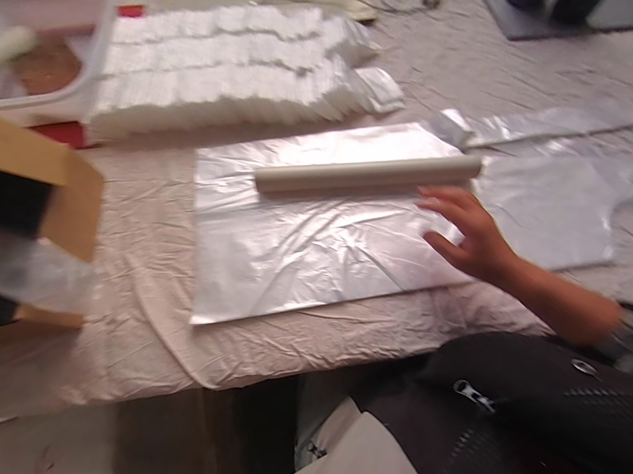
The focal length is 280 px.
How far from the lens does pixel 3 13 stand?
54.7 cm

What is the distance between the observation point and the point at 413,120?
521 mm

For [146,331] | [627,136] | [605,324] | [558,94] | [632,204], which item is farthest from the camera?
[558,94]

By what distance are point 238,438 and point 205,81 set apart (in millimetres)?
766

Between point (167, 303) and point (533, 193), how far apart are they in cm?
58.7

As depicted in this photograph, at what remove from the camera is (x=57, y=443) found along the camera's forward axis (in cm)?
43.9

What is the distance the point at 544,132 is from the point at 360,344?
0.510m

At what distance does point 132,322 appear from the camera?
14.88 inches

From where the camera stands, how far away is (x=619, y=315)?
0.282 meters

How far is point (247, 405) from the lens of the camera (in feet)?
2.210

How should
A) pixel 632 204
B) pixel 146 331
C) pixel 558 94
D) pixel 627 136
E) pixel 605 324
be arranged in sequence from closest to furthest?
pixel 605 324 → pixel 146 331 → pixel 632 204 → pixel 627 136 → pixel 558 94

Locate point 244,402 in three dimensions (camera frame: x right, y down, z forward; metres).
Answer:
(-0.175, 0.402, 0.671)

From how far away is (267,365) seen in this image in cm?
36.6

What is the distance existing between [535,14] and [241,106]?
0.757 meters

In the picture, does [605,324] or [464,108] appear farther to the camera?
[464,108]

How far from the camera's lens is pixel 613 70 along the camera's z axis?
564 mm

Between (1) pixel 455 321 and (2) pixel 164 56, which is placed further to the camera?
(2) pixel 164 56

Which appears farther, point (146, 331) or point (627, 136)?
point (627, 136)

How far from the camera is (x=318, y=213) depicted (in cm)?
44.1

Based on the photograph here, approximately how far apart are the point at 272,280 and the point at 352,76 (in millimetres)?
425

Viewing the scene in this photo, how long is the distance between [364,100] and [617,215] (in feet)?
1.483

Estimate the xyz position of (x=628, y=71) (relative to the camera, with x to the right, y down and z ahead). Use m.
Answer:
(0.627, -0.332, 0.555)

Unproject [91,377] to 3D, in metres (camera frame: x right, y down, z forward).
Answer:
(-0.291, 0.182, 0.358)
